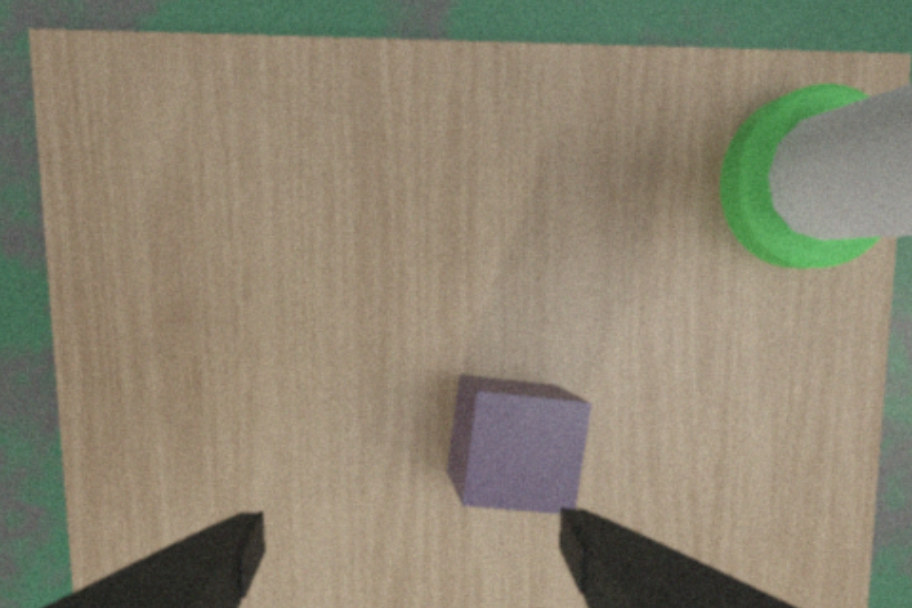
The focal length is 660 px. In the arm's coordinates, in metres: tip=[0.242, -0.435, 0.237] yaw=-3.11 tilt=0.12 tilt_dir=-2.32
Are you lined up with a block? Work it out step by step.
Block: at (517, 445)
Where the gripper would land: (381, 393)
Gap right in the picture ~ 0.058 m
Gap up in the picture ~ -0.016 m
Picture right, in the arm's axes = (cos(yaw), sin(yaw)) = (cos(-3.11), sin(-3.11)) = (-1.000, -0.032)
Picture up, in the arm's axes = (-sin(yaw), cos(yaw)) = (0.032, -1.000)
Move = gap right * picture right + gap up * picture up = 0.058 * (-1.000, -0.032) + (-0.016) * (0.032, -1.000) = (-0.059, 0.014) m
Goal = tip + move = (0.242, -0.435) + (-0.059, 0.014) = (0.183, -0.421) m
Distance to move = sqrt((-0.059)**2 + 0.014**2) = 0.061 m
Lined up (within 0.02 m)? 0.061 >= 0.02, so no
